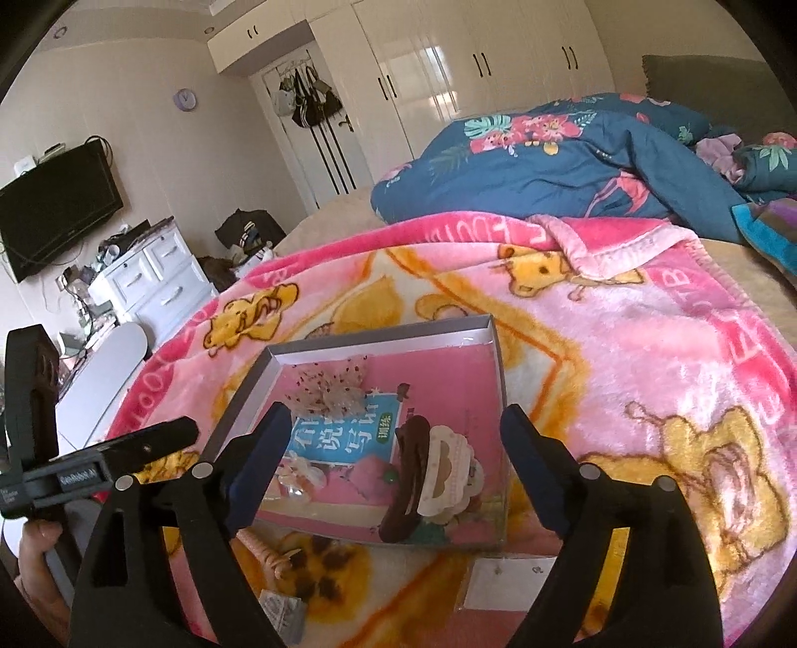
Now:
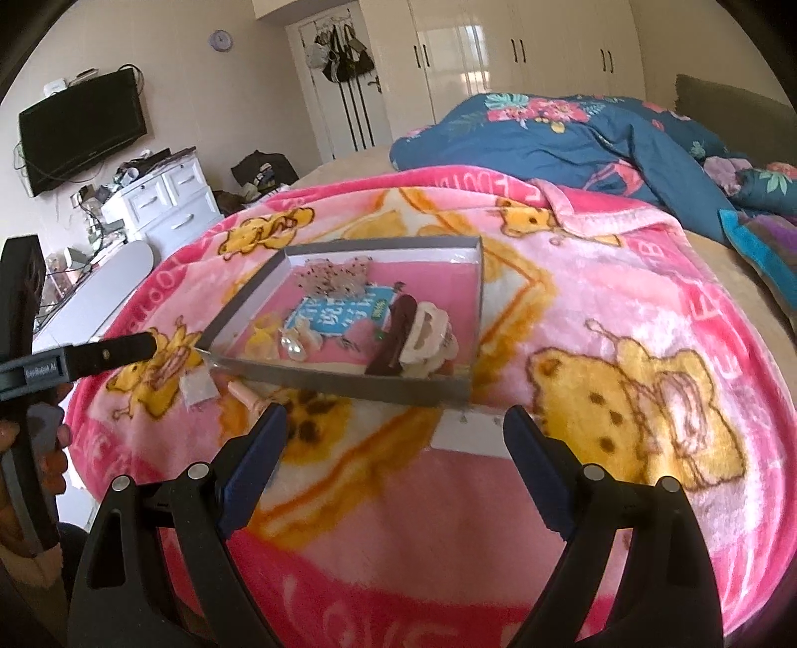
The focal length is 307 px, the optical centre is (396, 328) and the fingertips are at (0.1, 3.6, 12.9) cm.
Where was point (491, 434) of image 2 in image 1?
[530, 585]
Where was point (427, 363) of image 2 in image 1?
[450, 511]
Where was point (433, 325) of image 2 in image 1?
[452, 459]
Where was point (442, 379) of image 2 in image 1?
[470, 530]
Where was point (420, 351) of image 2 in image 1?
[440, 500]
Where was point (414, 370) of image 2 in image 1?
[436, 518]
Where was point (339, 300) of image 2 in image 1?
[337, 419]
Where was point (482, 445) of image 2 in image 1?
[521, 600]
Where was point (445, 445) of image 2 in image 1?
[480, 604]
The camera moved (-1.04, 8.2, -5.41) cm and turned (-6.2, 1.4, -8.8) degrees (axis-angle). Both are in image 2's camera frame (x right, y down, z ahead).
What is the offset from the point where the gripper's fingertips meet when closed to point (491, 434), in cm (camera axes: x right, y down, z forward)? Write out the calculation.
Match in image 1: (530, 585)
Lens distortion: too large to triangulate
Depth ≈ 20.0 cm
Right of the camera ≈ 6.7 cm
Down from the camera ≈ 7.5 cm
Offset = (right, down, depth) − fingertips = (6.7, 7.5, 20.0) − (0.1, 3.6, 12.9) = (6.6, 3.9, 7.1) cm
Between the fingers? no
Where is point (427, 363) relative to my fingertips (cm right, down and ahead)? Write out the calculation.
Match in image 1: (450, 511)
Lens distortion: too large to triangulate
Depth ≈ 25.4 cm
Right of the camera = (x − centre x) × depth / focal length = (427 − 396) × 25.4 / 307 = 2.6 cm
Down from the camera = (y − centre y) × depth / focal length = (363 − 328) × 25.4 / 307 = 2.9 cm
Offset = (right, down, depth) − fingertips = (2.6, 2.9, 25.4) − (0.1, 3.6, 12.9) = (2.5, -0.7, 12.5) cm
Between the fingers? no
